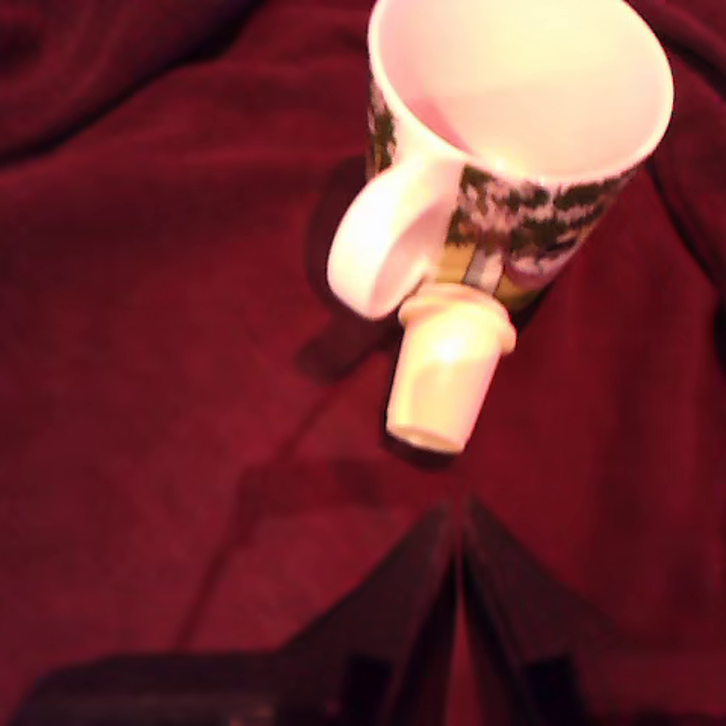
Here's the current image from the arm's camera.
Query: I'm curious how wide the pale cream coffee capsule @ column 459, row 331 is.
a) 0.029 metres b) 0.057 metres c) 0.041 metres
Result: a
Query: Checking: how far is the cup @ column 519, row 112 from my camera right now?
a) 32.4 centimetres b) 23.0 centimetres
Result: b
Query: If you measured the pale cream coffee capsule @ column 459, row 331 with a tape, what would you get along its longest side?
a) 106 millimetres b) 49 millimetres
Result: b
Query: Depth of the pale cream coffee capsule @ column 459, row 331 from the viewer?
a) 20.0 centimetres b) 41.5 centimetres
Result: a
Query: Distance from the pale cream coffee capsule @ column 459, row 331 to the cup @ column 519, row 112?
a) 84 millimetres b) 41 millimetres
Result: a
